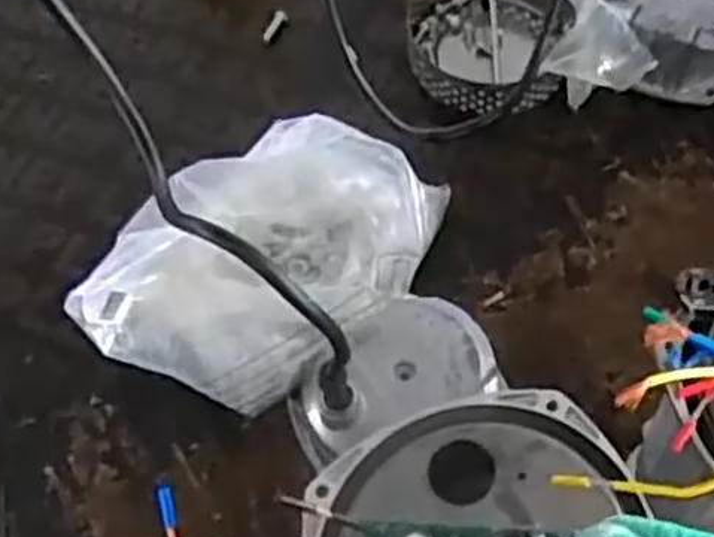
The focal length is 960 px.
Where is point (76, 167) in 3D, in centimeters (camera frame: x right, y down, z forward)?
(-21.0, -7.6, 77.3)

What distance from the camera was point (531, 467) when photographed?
37.8 centimetres

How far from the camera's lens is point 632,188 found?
0.720m

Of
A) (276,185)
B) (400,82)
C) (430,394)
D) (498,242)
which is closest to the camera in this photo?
(430,394)

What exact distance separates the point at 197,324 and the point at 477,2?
39.0cm

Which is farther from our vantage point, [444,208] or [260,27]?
[260,27]

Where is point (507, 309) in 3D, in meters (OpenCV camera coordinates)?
(0.108, 0.029, 0.682)

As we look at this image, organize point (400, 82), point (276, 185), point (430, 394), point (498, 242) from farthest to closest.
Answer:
point (400, 82) > point (498, 242) > point (276, 185) > point (430, 394)

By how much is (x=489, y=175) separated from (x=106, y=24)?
34.7cm

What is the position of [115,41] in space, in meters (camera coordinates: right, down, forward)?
(-0.195, -0.186, 0.829)

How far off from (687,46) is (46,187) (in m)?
0.499

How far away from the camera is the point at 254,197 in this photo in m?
0.637

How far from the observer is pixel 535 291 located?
0.689 metres

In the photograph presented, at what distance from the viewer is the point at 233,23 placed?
2.725 ft

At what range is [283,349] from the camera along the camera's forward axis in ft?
1.931

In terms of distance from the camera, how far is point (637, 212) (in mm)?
709

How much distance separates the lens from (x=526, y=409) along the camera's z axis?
39.5cm

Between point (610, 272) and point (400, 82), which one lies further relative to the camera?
point (400, 82)

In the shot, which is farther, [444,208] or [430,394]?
[444,208]

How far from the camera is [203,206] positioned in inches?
23.99

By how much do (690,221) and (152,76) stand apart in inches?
17.35

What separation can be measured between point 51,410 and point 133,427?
0.054 m

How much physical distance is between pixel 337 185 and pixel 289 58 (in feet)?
0.650
